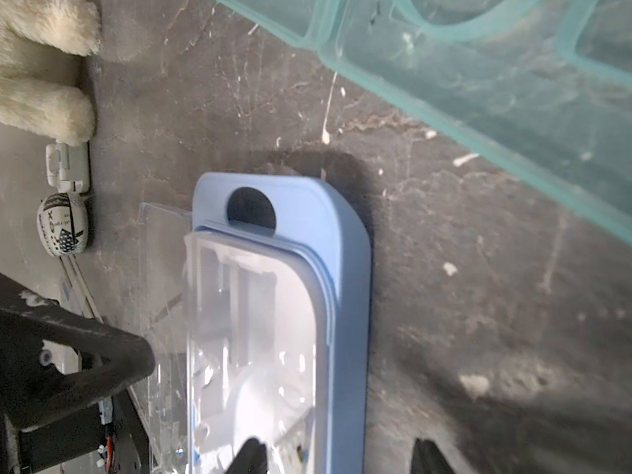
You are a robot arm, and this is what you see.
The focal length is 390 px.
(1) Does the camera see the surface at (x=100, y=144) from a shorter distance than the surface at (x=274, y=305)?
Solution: no
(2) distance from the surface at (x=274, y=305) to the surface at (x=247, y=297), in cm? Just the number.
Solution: 1.7
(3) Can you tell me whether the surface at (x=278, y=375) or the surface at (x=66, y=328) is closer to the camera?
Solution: surface at (x=278, y=375)
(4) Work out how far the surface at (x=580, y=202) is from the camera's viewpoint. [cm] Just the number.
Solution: 7.5
